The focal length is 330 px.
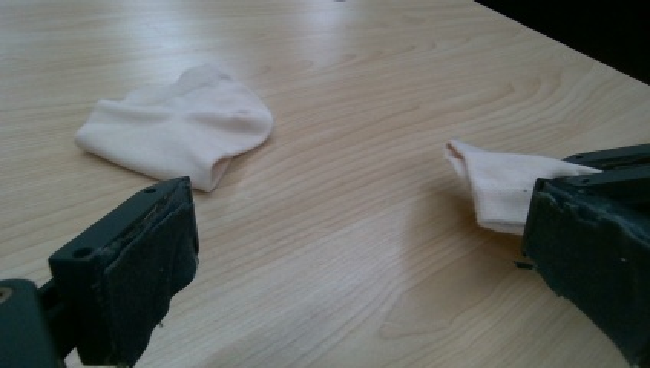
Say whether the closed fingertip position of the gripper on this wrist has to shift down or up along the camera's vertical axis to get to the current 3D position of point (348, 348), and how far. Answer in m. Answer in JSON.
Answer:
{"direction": "down", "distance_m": 0.061}

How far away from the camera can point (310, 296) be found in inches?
5.82

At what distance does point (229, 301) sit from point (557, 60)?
479mm

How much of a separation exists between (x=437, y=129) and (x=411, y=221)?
0.104m

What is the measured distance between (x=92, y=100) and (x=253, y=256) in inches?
6.38

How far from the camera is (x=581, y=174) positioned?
132 mm

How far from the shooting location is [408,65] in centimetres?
33.6

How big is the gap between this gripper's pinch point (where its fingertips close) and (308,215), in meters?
0.071

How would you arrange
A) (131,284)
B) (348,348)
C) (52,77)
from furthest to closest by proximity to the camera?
(52,77)
(348,348)
(131,284)

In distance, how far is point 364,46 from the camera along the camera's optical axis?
34.9cm

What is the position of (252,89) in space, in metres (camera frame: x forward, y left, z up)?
(0.257, 0.055, 0.073)

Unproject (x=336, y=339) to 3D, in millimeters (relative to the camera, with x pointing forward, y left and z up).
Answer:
(136, -5, -64)

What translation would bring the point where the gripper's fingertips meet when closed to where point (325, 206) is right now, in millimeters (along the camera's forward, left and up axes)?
(74, 9, -6)

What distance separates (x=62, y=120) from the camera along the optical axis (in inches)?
7.91

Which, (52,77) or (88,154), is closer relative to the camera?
(88,154)

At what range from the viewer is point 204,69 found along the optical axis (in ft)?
0.724

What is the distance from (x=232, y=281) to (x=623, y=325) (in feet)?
0.426

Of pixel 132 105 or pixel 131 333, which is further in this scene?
pixel 132 105

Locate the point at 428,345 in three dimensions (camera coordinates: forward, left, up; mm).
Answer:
(141, -45, -69)

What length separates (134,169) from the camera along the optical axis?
178 millimetres

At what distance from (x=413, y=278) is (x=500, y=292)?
0.045 m

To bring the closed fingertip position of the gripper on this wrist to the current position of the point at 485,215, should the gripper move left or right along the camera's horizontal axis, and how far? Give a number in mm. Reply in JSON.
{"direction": "right", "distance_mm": 56}

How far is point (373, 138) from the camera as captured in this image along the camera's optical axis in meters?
0.238

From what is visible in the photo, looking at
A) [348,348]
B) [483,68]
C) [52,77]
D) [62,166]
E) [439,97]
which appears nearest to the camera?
[348,348]

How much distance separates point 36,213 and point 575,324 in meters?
0.262

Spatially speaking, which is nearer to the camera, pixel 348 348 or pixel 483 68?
pixel 348 348

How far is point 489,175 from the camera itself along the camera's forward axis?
0.146 metres
